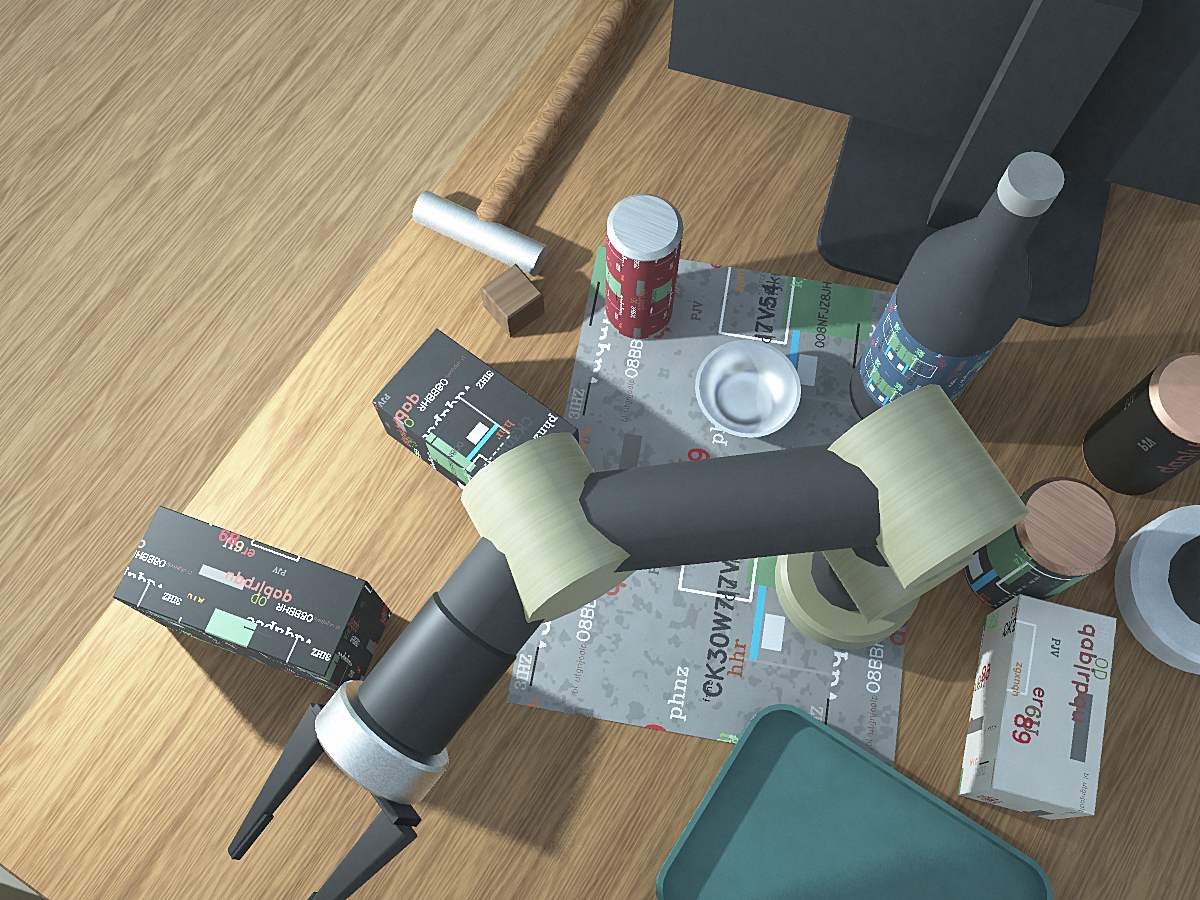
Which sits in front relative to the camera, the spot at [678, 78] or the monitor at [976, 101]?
The monitor at [976, 101]
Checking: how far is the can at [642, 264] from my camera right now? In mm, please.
Approximately 803 mm
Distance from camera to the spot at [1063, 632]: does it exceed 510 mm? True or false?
True
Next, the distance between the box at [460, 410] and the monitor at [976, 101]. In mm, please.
Approximately 429 mm
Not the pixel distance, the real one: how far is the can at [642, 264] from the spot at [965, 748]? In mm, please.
Approximately 405 mm
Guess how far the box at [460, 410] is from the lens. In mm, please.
Approximately 828 mm
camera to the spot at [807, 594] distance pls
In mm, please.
Approximately 817 mm
